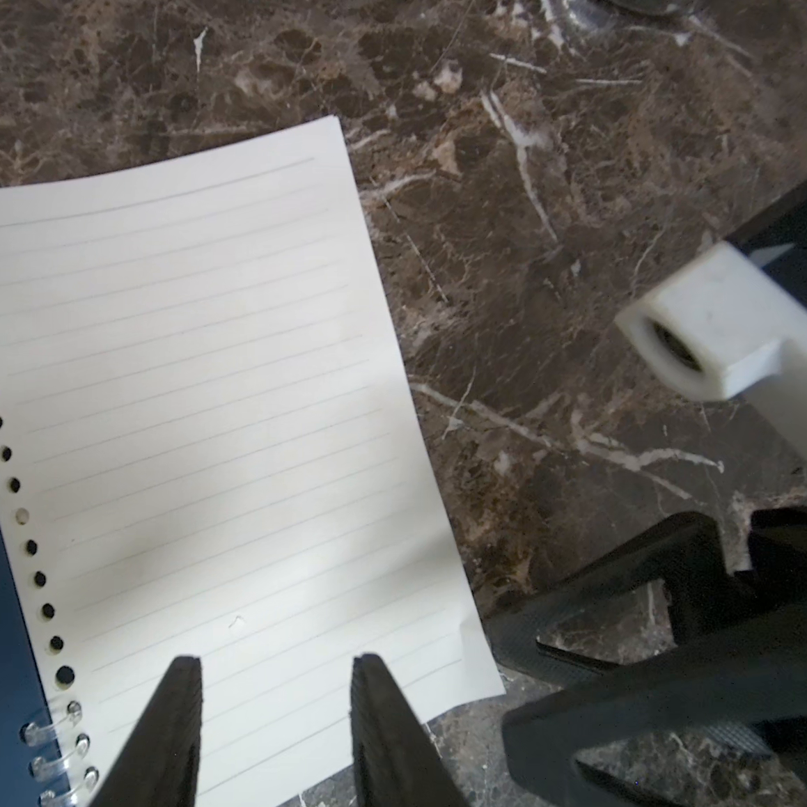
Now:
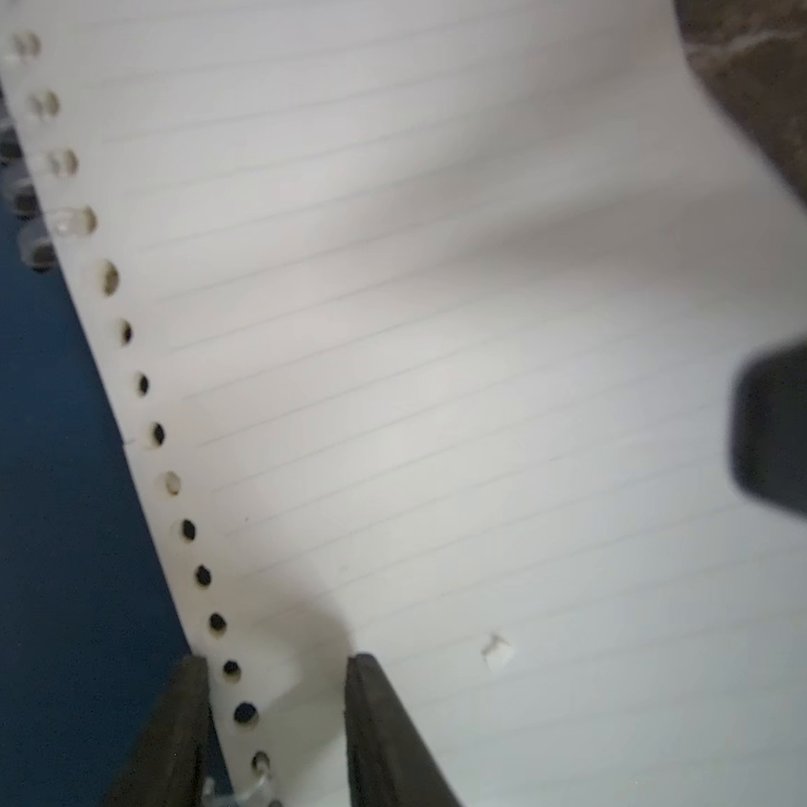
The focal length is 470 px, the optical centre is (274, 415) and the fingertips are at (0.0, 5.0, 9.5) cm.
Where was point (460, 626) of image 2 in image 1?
[214, 610]
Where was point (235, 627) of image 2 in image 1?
[60, 613]
